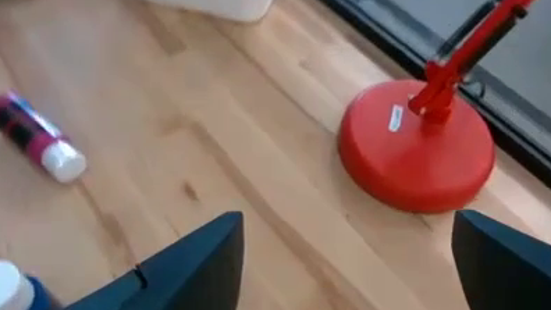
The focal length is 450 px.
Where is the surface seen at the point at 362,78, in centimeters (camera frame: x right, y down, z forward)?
(9.6, -8.4, 49.1)

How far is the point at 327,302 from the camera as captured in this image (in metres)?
0.340

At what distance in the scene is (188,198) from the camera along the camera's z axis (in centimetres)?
39.3

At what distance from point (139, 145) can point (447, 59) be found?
0.936 ft

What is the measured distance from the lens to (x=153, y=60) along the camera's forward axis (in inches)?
19.57

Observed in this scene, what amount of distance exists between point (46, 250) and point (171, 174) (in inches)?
4.39

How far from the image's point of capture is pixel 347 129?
0.416 m

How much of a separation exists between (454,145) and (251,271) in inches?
8.43

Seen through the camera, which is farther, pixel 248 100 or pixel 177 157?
pixel 248 100

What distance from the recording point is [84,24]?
1.738 feet

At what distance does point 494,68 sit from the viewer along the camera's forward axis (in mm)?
1790

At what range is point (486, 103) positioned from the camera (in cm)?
44.9

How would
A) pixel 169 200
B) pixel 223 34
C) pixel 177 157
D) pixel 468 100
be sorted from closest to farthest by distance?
pixel 169 200
pixel 177 157
pixel 468 100
pixel 223 34

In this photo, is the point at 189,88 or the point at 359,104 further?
the point at 189,88

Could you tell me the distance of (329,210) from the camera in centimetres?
38.9

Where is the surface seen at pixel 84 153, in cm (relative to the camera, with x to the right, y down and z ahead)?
(-16.9, -0.1, 41.9)

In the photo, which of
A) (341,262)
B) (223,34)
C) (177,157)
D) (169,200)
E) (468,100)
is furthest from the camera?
(223,34)

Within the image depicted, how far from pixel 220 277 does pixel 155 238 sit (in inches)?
11.72

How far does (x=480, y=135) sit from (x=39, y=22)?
0.489 meters

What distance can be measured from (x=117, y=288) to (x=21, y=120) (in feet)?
1.246

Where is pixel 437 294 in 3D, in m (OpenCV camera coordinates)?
(0.128, 0.109, 0.345)

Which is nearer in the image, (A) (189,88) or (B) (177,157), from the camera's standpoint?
(B) (177,157)

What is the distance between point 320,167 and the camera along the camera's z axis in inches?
16.41
